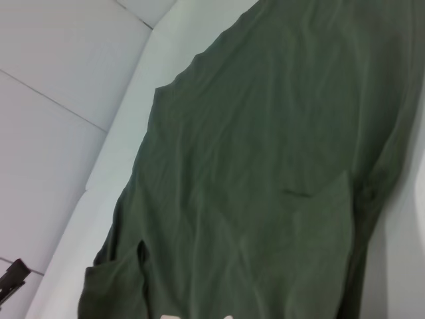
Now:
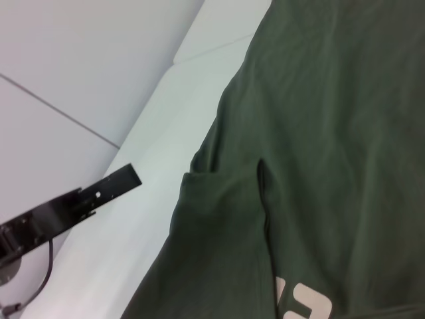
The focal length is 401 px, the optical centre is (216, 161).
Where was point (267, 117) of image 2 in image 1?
[145, 209]
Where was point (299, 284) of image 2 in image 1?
[162, 315]
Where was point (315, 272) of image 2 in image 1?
[171, 303]
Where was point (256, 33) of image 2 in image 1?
[139, 152]
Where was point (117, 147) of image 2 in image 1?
[42, 274]
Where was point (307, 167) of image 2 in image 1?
[167, 235]
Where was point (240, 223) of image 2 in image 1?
[127, 292]
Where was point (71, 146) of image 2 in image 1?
out of view
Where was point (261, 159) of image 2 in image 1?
[141, 241]
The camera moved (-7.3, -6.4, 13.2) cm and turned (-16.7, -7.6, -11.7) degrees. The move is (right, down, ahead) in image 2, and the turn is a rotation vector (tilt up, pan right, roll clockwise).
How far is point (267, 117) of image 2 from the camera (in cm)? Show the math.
Same point in image 1: (145, 209)
Lens distortion: small
With the camera's turn undone = (145, 209) rotated by (16.7, 7.6, 11.7) degrees = (202, 82)
Parallax in x = 202 - 267 = -65 px
Pixels from centre = 202 - 216 = -14 px
Depth = (focal length * move right - pixels from centre * move ahead) / parallax = (401 * (-7.3) - (-14) * 13.2) / (-65) = (-2927.3 - (-184.8)) / (-65) = -2742.5 / (-65) = 42.2 cm
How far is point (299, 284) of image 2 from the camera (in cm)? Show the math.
Same point in image 1: (162, 315)
Lens distortion: small
With the camera's turn undone = (162, 315) rotated by (16.7, 7.6, 11.7) degrees = (201, 183)
Parallax in y = 183 - 284 = -101 px
Pixels from centre = 183 - 161 = 22 px
Depth = (focal length * move down - pixels from centre * move ahead) / parallax = (401 * (-6.4) - 22 * 13.2) / (-101) = (-2566.4 - 290.4) / (-101) = -2856.8 / (-101) = 28.3 cm
